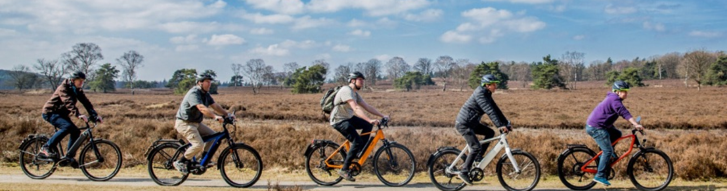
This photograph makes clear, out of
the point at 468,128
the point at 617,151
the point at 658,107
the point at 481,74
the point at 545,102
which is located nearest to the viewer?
the point at 468,128

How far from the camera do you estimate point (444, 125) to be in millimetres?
29312

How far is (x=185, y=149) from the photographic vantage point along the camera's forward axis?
7801mm

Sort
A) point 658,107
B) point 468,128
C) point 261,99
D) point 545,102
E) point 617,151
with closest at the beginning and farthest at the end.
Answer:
point 468,128 < point 617,151 < point 658,107 < point 545,102 < point 261,99

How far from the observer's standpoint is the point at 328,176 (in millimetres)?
8344

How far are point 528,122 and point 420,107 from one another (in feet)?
45.3

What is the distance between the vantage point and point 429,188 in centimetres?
768

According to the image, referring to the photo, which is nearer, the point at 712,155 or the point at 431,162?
the point at 431,162

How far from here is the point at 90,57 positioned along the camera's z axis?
66.9 metres

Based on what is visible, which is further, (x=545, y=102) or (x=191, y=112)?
(x=545, y=102)

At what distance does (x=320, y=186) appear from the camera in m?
7.91

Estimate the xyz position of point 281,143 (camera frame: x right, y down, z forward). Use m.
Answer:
(-2.10, 1.24, 12.22)

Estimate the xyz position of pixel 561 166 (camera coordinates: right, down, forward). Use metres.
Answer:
(3.08, 1.11, 7.41)

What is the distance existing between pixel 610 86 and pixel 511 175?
241 feet

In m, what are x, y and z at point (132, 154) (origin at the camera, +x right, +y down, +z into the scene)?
(-5.56, 1.42, 11.45)

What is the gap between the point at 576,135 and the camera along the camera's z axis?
20.9m

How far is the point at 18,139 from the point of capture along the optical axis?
1327 centimetres

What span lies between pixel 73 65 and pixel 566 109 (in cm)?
5941

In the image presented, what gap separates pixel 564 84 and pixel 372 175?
73.2 meters

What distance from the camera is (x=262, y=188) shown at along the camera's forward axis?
25.4 ft

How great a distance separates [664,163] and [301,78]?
6840 centimetres

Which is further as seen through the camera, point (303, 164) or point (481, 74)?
point (481, 74)

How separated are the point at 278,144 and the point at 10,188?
5.73 metres
